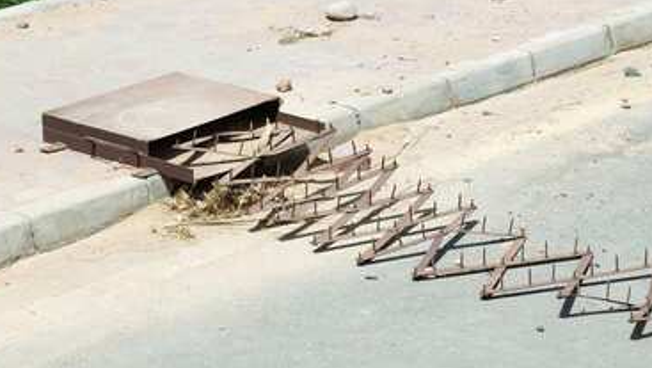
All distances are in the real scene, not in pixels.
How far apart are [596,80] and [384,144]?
1401 mm

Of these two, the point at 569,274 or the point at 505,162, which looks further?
the point at 505,162

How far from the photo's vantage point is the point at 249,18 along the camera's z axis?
10151 millimetres

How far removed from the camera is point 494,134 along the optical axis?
8.76m

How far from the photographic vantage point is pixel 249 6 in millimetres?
10366

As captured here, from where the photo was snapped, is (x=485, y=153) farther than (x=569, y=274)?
Yes

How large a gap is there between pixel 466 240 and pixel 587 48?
2565 millimetres

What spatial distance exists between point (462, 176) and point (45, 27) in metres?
2.79

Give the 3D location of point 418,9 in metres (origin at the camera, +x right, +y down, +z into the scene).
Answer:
(0.47, -0.88, 10.27)

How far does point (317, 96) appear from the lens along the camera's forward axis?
8909 mm

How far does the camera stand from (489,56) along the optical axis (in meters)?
9.45

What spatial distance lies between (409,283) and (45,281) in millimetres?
1276

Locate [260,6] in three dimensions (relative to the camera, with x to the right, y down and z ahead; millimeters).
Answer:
(-336, -907, 10365)

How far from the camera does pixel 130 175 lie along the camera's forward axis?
790 centimetres

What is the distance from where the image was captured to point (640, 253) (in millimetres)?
7234

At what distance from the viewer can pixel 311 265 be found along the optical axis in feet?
23.7

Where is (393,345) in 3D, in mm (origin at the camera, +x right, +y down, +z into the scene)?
(215, 513, 6477)

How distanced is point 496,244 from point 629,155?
1.24 meters

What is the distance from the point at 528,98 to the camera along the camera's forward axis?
9254 millimetres

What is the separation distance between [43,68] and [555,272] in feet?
10.6
